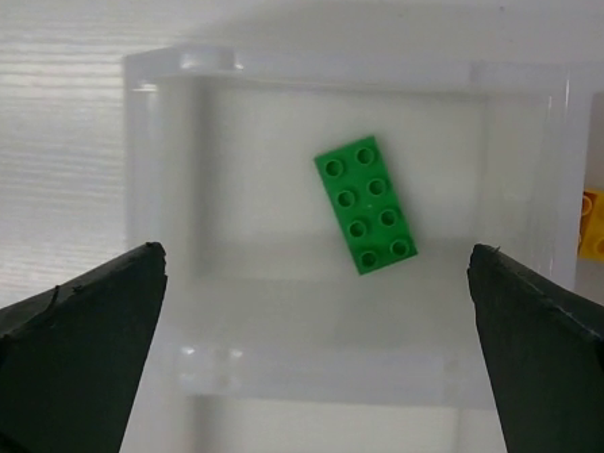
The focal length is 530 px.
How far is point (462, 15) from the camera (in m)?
0.256
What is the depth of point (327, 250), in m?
0.274
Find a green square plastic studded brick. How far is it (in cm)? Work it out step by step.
Position in the image: (354, 173)
Opposite edges: (343, 146), (389, 266)
Size in the image = sqrt((389 - 343)^2 + (266 - 146)^2) = 129 px
Actual size ≈ 6.4 cm
Distance = focal length * actual size / size in the image = 530 * 6.4 / 129 = 26.3 cm
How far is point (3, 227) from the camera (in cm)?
27.6
